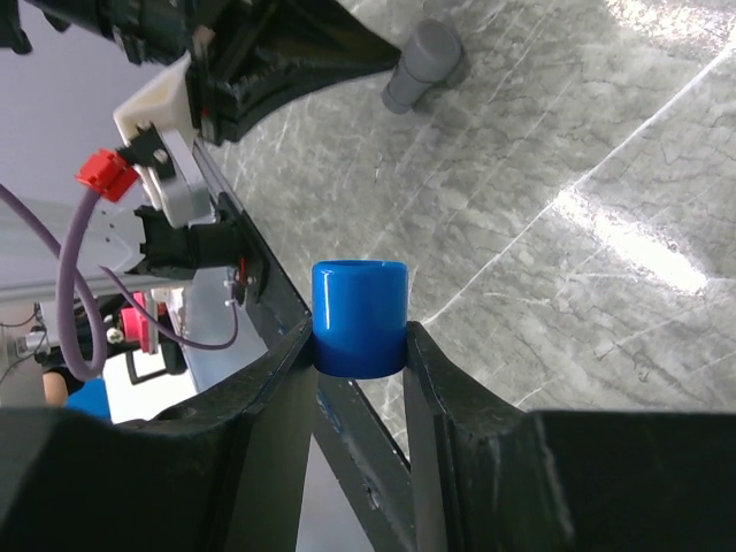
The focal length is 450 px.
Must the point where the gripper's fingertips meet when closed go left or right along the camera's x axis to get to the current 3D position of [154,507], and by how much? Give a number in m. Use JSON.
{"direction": "left", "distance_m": 0.016}

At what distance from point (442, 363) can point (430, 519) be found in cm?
3.9

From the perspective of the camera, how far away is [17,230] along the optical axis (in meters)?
0.437

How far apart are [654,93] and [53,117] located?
818mm

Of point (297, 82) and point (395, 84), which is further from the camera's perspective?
point (395, 84)

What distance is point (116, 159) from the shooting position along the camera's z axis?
0.676 ft

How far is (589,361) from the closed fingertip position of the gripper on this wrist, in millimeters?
137

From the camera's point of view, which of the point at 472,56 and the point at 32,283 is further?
the point at 32,283

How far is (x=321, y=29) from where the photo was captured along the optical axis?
0.268 meters

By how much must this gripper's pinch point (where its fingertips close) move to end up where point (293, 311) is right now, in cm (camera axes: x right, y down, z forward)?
(-9.0, 2.5, 37.3)

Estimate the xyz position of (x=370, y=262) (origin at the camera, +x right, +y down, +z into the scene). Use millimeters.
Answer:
(-2, -3, 130)

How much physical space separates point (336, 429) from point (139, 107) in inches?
13.63

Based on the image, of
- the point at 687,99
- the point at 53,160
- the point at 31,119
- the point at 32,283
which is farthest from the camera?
the point at 32,283

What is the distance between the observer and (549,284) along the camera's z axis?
0.783ft

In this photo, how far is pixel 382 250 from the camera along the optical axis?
0.363 metres

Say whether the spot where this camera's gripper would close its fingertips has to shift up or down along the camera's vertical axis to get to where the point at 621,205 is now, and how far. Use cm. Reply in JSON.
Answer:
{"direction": "up", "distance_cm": 4.9}

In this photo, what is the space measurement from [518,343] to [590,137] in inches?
4.59

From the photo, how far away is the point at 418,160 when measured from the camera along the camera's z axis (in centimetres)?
31.6

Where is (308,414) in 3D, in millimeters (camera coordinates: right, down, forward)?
(-16, 34, 108)

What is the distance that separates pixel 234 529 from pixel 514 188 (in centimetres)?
22.7

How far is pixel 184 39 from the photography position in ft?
0.724

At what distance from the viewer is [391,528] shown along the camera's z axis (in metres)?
0.389

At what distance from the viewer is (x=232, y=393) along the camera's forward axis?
8.5 cm

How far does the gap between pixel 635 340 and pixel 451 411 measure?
6.59 inches

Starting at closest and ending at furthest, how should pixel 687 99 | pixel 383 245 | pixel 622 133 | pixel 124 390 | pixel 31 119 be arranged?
pixel 687 99 < pixel 622 133 < pixel 383 245 < pixel 31 119 < pixel 124 390

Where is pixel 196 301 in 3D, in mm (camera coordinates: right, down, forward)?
(-378, 59, 945)
